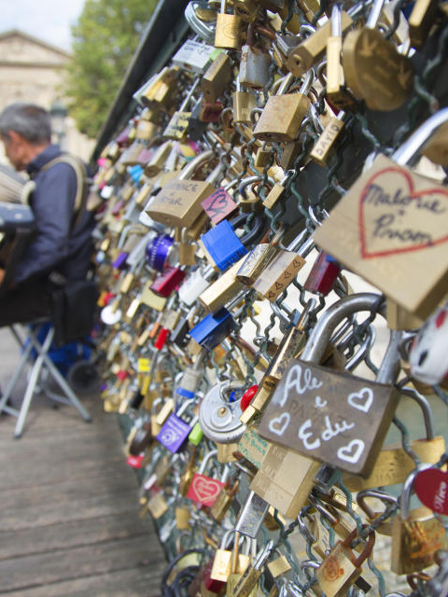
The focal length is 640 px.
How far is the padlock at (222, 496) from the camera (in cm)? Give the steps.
Opposite edges: (237, 476), (213, 518)
True size: about 8.5 cm
Apparent size = sqrt((237 - 213)^2 + (518 - 476)^2) = 48 px
Depth = focal length * true size / apparent size = 640 * 8.5 / 48 = 113.3 cm
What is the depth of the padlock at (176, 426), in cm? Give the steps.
Opposite edges: (194, 399), (164, 447)
True size: about 11.8 cm
Apparent size = sqrt((194 - 164)^2 + (447 - 399)^2) = 57 px
Depth = focal length * true size / apparent size = 640 * 11.8 / 57 = 132.5 cm
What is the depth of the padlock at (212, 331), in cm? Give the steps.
Opposite edges: (197, 344), (229, 312)
True size: about 7.7 cm
Apparent size = sqrt((229 - 197)^2 + (344 - 312)^2) = 45 px
Depth = focal length * true size / apparent size = 640 * 7.7 / 45 = 109.5 cm
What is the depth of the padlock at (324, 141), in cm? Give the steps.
Opposite edges: (341, 111), (316, 162)
True size: about 6.6 cm
Apparent size = sqrt((341 - 316)^2 + (162 - 111)^2) = 57 px
Depth = focal length * true size / apparent size = 640 * 6.6 / 57 = 74.1 cm
